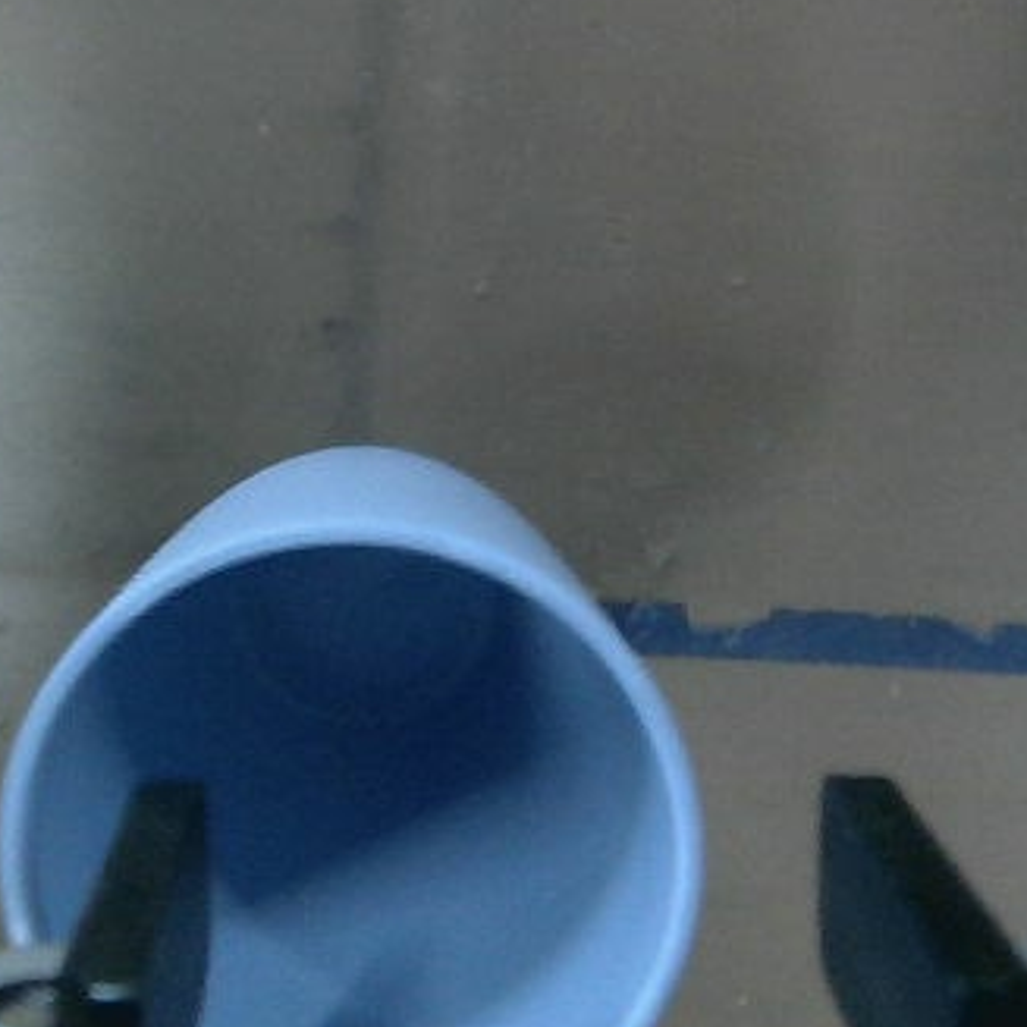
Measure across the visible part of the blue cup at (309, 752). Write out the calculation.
Actual size ~ 7.4 cm
Endpoints: (14, 752), (683, 752)
Size in pixels = 683 - 14 = 669 px
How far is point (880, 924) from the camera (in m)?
0.144
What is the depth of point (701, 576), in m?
0.266
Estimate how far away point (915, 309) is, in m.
0.261
